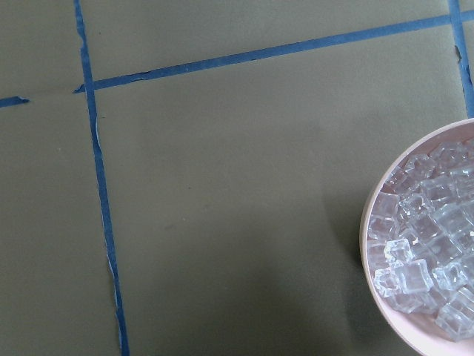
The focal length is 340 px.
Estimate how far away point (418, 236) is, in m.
0.31
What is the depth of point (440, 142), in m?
0.31
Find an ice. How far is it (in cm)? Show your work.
Pixel: (412, 274)
Opposite edges: (398, 279), (429, 274)
Span in pixels = sqrt((429 - 398)^2 + (279 - 274)^2) = 31 px
Real span ≈ 2.7 cm
Depth = focal length * real span / span in pixels = 340 * 2.7 / 31 = 29.6 cm
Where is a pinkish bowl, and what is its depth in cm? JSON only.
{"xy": [417, 329], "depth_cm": 30.3}
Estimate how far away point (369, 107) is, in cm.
36.5
